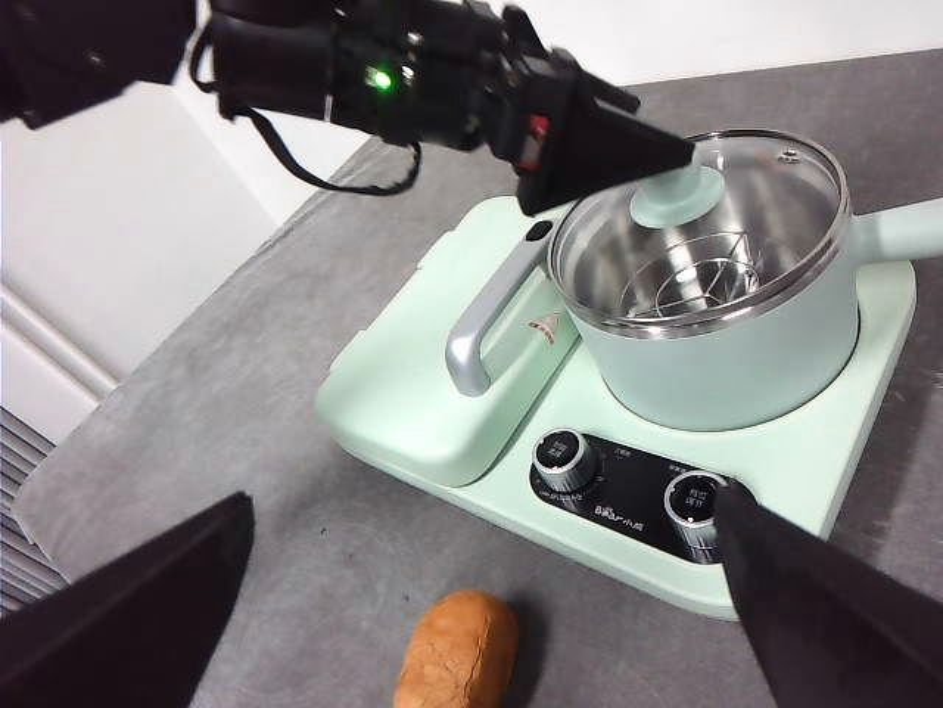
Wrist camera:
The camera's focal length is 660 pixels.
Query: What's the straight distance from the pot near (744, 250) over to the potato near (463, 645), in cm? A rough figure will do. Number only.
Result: 26
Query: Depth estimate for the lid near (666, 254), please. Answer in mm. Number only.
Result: 373
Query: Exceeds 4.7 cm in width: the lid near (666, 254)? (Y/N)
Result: Y
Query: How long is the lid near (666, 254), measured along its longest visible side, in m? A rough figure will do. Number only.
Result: 0.15
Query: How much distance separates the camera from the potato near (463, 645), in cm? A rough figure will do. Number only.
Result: 36
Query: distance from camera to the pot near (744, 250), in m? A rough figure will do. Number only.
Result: 0.36
